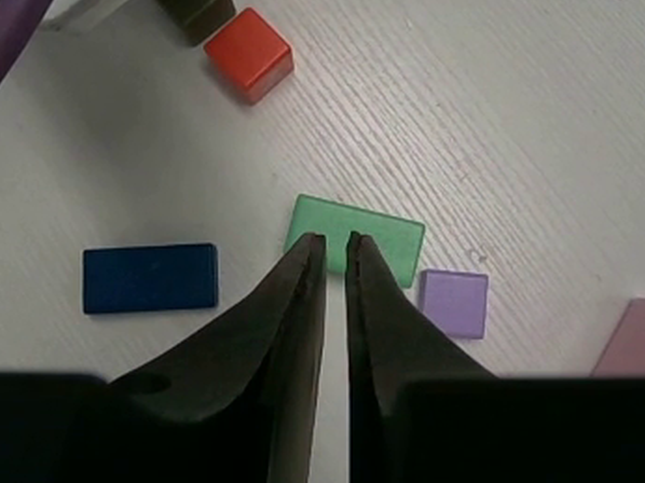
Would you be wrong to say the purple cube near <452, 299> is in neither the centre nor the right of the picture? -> Yes.
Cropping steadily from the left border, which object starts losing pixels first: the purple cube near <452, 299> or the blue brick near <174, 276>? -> The blue brick.
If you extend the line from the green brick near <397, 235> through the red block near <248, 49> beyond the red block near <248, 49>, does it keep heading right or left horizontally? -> Left.
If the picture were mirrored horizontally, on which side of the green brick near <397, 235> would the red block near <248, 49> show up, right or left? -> Right.
